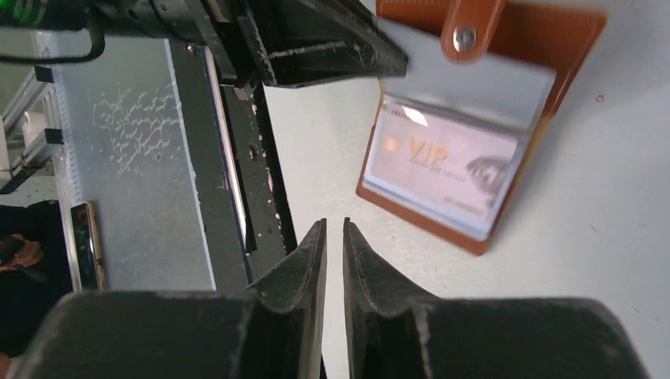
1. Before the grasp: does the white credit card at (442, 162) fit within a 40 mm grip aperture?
no
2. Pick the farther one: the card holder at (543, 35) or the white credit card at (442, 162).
white credit card
